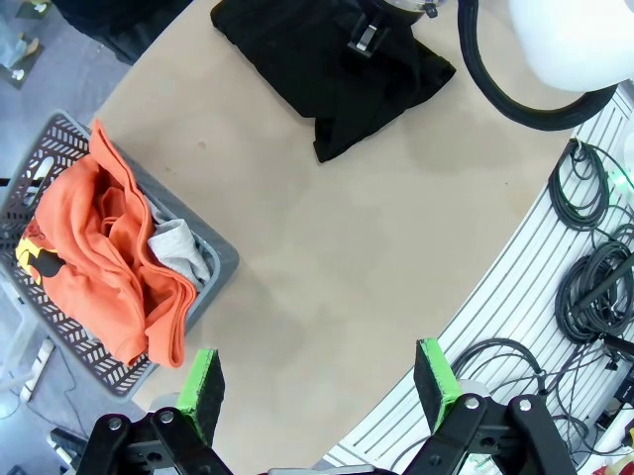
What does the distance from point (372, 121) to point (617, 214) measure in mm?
617

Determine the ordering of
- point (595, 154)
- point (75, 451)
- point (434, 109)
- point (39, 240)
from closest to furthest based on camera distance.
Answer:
point (39, 240) < point (434, 109) < point (595, 154) < point (75, 451)

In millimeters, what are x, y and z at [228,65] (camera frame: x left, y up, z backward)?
(124, 244, -454)

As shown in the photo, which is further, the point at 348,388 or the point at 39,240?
the point at 348,388

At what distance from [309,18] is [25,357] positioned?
2052mm

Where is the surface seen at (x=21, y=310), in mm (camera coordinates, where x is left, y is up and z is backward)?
(1392, -337, -1251)

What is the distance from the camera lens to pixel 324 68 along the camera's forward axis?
41.2 centimetres

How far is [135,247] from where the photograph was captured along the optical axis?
13.41 inches

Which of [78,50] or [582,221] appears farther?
[78,50]

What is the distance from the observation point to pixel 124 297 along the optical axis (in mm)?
319

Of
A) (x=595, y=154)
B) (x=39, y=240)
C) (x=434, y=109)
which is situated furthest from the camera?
(x=595, y=154)

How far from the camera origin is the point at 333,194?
0.454 meters

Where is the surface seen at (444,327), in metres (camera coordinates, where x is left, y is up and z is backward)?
(-0.172, -0.119, -0.453)

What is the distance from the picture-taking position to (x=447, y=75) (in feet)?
1.425

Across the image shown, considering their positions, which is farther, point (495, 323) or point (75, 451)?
point (75, 451)

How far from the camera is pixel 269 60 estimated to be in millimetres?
418

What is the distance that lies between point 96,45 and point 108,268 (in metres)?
1.688

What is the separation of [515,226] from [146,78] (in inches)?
22.77

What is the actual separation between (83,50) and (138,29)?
1178 mm

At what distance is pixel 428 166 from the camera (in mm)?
451

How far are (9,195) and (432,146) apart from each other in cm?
56.8

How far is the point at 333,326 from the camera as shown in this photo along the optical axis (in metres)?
0.456

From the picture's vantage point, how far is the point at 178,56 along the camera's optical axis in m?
0.456
